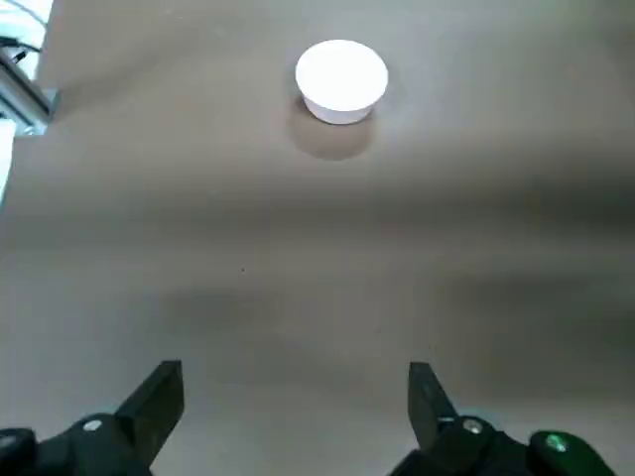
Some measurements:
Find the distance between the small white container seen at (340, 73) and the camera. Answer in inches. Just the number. 20.2
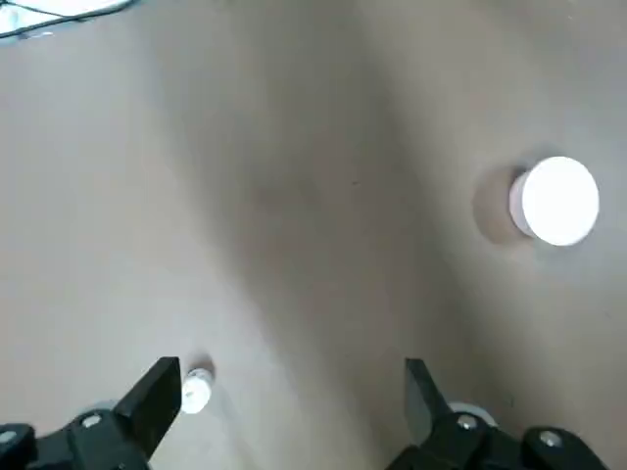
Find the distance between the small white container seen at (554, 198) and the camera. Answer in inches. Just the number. 20.5
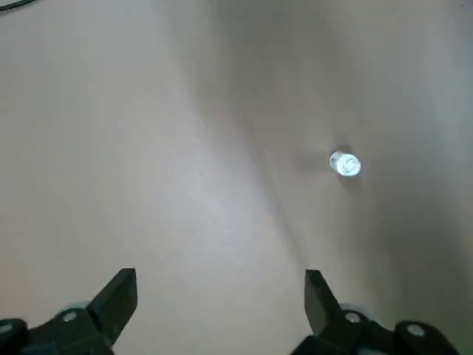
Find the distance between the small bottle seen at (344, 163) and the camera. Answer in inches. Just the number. 17.1
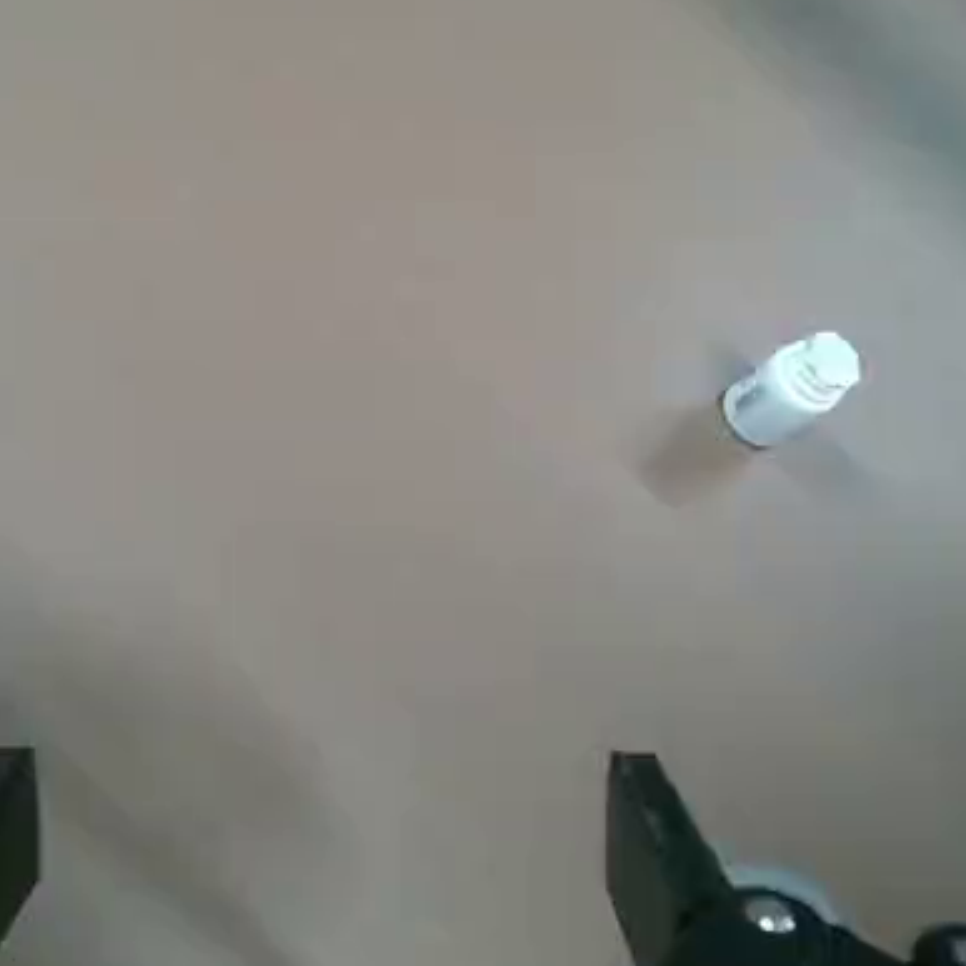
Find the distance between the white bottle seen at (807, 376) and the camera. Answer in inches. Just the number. 16.2
